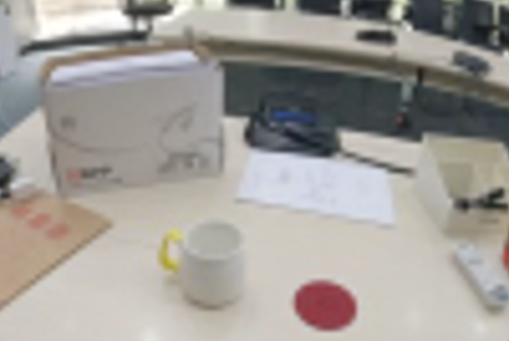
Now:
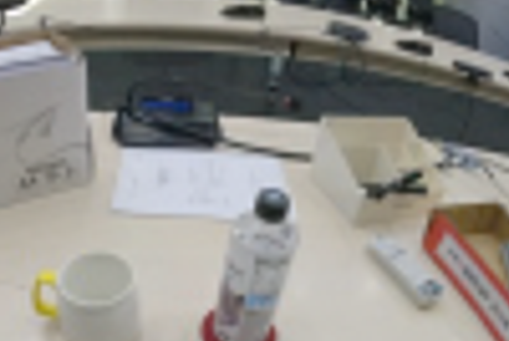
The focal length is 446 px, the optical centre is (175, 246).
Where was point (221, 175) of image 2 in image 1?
[333, 179]
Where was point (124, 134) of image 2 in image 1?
[254, 138]
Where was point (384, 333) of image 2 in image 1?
[451, 325]
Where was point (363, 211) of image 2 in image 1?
[451, 220]
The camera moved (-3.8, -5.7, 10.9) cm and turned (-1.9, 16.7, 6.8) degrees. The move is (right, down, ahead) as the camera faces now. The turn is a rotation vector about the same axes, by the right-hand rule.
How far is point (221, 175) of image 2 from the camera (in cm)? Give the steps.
Match in image 1: (333, 179)
Lens distortion: too large to triangulate
Estimated depth ≈ 78.6 cm
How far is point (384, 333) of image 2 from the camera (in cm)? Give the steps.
Match in image 1: (451, 325)
Lens distortion: too large to triangulate
Estimated depth ≈ 52.7 cm
